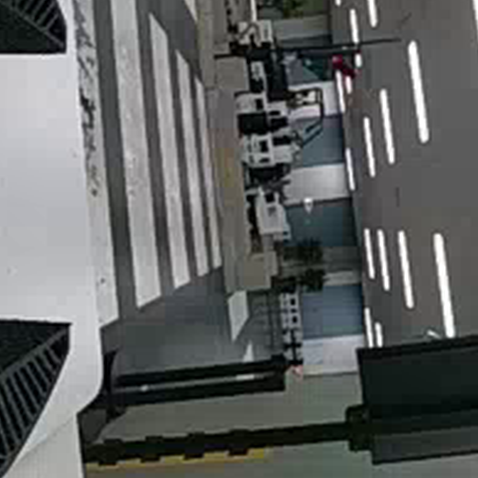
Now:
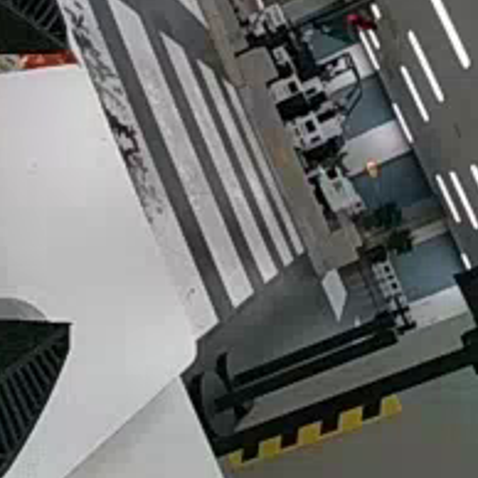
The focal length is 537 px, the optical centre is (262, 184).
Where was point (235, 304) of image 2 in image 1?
[139, 303]
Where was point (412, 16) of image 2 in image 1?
[390, 77]
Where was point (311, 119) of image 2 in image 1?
[267, 140]
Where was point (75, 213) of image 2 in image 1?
[25, 235]
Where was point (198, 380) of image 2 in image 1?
hidden
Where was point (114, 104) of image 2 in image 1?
[83, 75]
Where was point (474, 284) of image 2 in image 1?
[370, 363]
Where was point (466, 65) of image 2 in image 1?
[424, 139]
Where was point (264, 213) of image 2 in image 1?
[195, 218]
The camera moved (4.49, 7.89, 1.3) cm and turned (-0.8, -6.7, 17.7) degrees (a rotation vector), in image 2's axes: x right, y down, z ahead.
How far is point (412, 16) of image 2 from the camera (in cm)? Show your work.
In image 1: (390, 77)
Lens distortion: small
With the camera's turn undone = (390, 77) rotated by (0.8, 6.7, -17.7) degrees = (416, 21)
Disparity in y = 21 - 16 = 5 px, too small to triangulate
Depth by eye ≈ 795.5 cm
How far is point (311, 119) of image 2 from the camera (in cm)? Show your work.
In image 1: (267, 140)
Lens distortion: small
With the camera's turn undone = (267, 140) rotated by (0.8, 6.7, -17.7) degrees = (314, 123)
Disparity in y = 123 - 119 = 4 px, too small to triangulate
Depth by eye ≈ 947.9 cm
